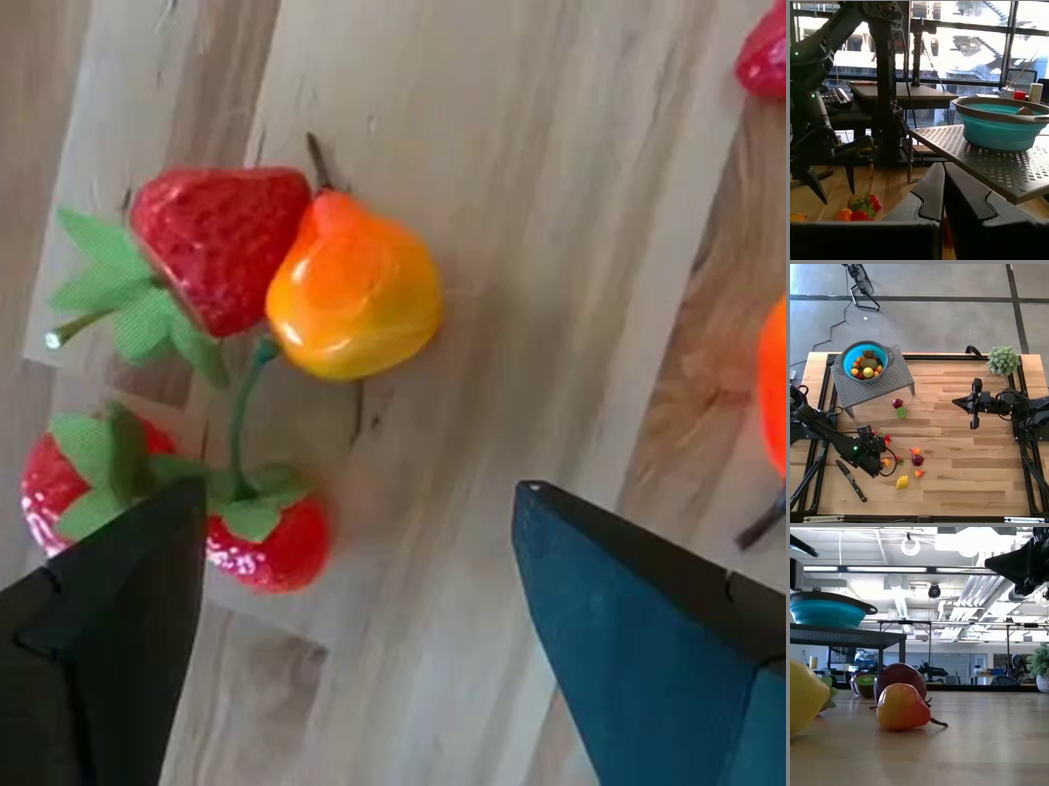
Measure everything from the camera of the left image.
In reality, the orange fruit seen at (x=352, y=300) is 3cm wide.
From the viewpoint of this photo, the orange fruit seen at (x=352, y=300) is 11cm away.
